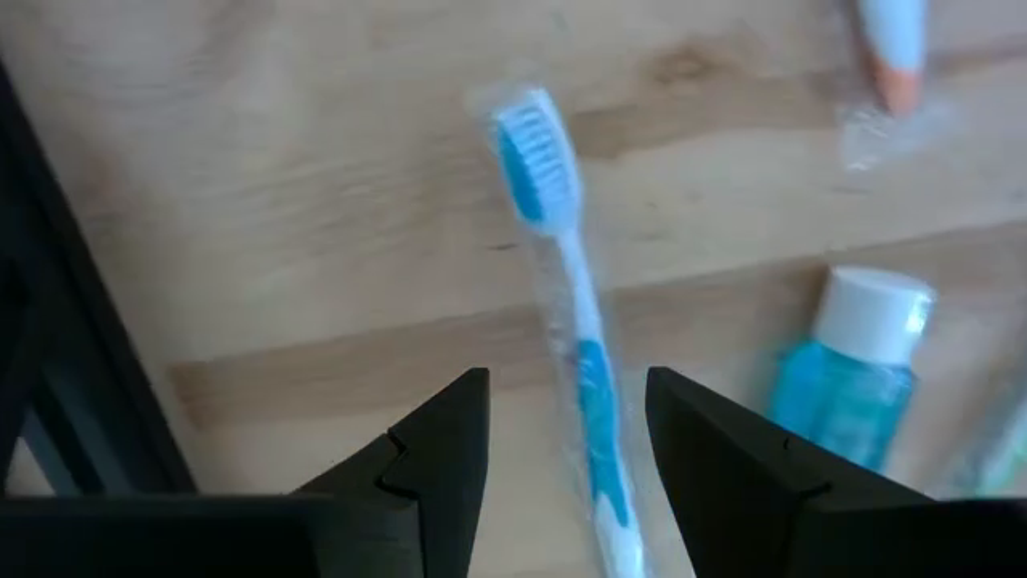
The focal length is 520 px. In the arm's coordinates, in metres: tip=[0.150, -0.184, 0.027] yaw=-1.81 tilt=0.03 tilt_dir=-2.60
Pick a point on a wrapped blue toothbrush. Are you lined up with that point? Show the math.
Wrapped blue toothbrush: pixel (565, 328)
Going straight down, the gripper lands at: (551, 311)
Error right in the image ~ 0.004 m
Error up in the image ~ -0.005 m
Image right, in the arm's axes = (cos(yaw), sin(yaw)) = (cos(-1.81), sin(-1.81)) = (-0.237, -0.972)
Image up, in the arm's axes = (-sin(yaw), cos(yaw)) = (0.972, -0.237)
Move = error right * image right + error up * image up = 0.004 * (-0.237, -0.972) + (-0.005) * (0.972, -0.237) = (-0.006, -0.003) m
Goal = tip + move = (0.150, -0.184) + (-0.006, -0.003) = (0.144, -0.187) m
Distance to move = sqrt((-0.006)**2 + (-0.003)**2) = 0.007 m
Lined up (within 0.02 m)? 0.007 < 0.02, so yes
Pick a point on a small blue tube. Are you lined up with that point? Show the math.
Small blue tube: pixel (843, 362)
Going straight down, the gripper lands at: (551, 311)
Error right in the image ~ 0.076 m
Error up in the image ~ -0.009 m
Image right, in the arm's axes = (cos(yaw), sin(yaw)) = (cos(-1.81), sin(-1.81)) = (-0.237, -0.972)
Image up, in the arm's axes = (-sin(yaw), cos(yaw)) = (0.972, -0.237)
Move = error right * image right + error up * image up = 0.076 * (-0.237, -0.972) + (-0.009) * (0.972, -0.237) = (-0.027, -0.072) m
Goal = tip + move = (0.150, -0.184) + (-0.027, -0.072) = (0.123, -0.256) m
Distance to move = sqrt((-0.027)**2 + (-0.072)**2) = 0.077 m
Lined up (within 0.02 m)? 0.077 >= 0.02, so no
